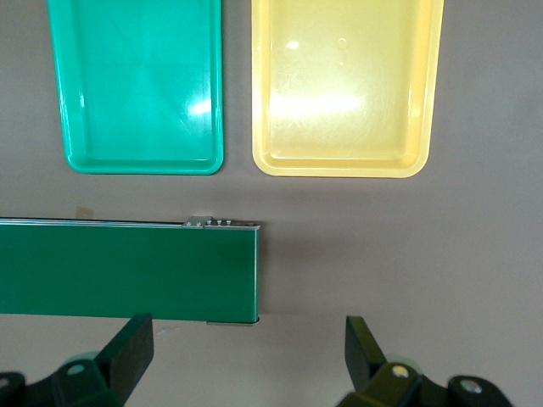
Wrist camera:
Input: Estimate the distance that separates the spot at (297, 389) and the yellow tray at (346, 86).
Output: Roughly 21.4 inches.
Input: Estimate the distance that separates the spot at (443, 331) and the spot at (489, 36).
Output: Straight line: 19.1 inches.
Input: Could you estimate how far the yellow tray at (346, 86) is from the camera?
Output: Looks like 19.7 inches.
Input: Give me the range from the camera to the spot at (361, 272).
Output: About 22.1 inches from the camera.
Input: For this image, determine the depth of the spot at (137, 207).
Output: The camera is 21.8 inches from the spot at (137, 207).
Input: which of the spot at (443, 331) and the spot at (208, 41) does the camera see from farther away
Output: The spot at (443, 331) lies farther out.
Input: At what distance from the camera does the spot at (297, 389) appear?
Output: The camera is 24.1 inches from the spot at (297, 389).
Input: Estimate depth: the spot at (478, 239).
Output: Depth: 21.3 inches.
